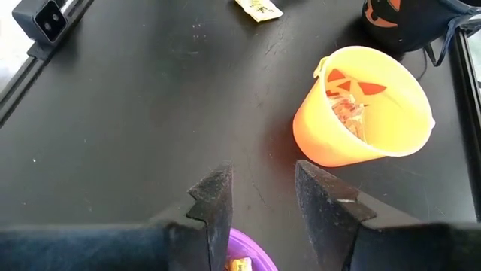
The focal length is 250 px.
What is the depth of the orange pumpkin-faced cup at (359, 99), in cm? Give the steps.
Actual span ≈ 14.0 cm
Endpoints: (351, 47), (369, 160)
Apparent span = sqrt((369 - 351)^2 + (160 - 47)^2) = 114 px
Depth = focal length * actual span / apparent span = 250 * 14.0 / 114 = 30.7 cm
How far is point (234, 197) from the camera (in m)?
0.31
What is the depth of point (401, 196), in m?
0.37
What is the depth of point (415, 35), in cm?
43.1
